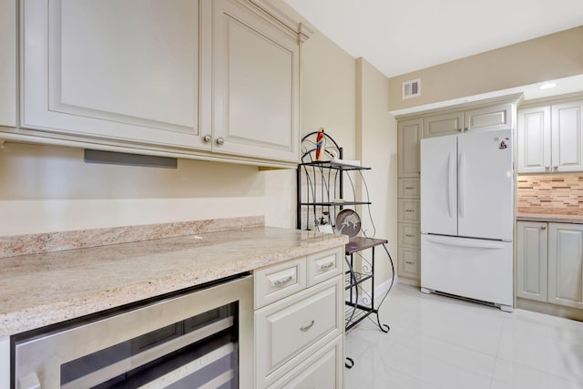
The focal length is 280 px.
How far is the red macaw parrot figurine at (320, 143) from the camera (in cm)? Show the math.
Endpoints: (321, 127), (319, 160)
True size ≈ 23.9 cm
Size in pixels = √((321 − 319)² + (160 − 127)²) = 33 px
Distance = focal length × true size ÷ size in pixels = 280 × 23.9 ÷ 33 = 202.8 cm
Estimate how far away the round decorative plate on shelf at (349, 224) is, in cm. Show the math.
Endpoints: (349, 208), (349, 237)
True size ≈ 23.6 cm
Size in pixels = 237 − 208 = 29 px
Distance = focal length × true size ÷ size in pixels = 280 × 23.6 ÷ 29 = 227.9 cm
